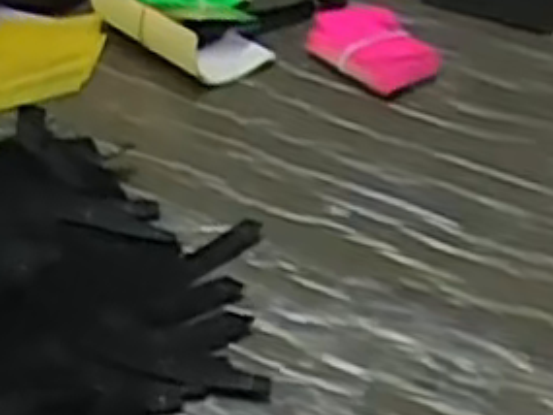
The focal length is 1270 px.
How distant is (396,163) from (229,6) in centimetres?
15.4

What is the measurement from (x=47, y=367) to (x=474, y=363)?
187 millimetres

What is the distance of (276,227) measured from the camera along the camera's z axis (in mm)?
631

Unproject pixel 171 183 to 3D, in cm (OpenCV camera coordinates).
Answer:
(-5.4, -1.2, 64.9)

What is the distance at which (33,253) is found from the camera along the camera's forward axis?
552mm

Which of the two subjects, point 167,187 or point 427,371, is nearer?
point 427,371

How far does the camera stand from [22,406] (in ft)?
1.63

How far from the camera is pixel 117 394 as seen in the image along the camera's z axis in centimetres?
52.4

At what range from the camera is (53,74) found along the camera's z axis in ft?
2.30

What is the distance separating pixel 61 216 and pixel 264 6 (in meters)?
0.26

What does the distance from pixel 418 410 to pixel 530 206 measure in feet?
0.54

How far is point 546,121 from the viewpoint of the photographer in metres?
0.73

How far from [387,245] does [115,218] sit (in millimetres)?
134

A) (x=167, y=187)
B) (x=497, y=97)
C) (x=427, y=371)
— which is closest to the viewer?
(x=427, y=371)

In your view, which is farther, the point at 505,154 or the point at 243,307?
the point at 505,154

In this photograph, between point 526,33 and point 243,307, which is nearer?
point 243,307

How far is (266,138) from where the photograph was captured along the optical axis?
0.69 metres

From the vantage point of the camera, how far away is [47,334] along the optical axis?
0.52 meters

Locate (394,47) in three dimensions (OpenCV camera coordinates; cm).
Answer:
(7.0, -9.5, 76.0)

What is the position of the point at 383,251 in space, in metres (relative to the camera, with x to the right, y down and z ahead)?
(0.051, 0.021, 0.628)

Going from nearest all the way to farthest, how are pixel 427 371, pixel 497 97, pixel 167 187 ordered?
1. pixel 427 371
2. pixel 167 187
3. pixel 497 97

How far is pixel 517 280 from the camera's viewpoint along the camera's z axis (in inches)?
24.33

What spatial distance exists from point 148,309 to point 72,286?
0.123ft
